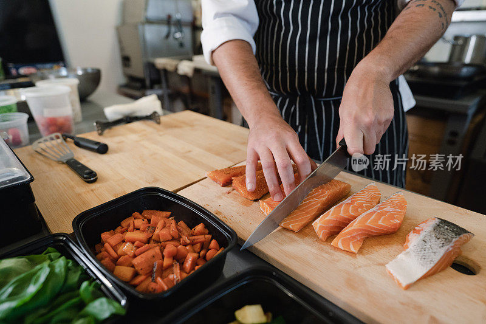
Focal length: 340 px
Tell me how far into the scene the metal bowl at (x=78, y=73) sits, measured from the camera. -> about 36.5 inches
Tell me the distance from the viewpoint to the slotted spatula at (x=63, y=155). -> about 22.9 inches
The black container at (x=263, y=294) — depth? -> about 11.7 inches
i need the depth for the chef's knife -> about 16.7 inches
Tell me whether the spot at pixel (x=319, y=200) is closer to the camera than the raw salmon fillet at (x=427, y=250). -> no
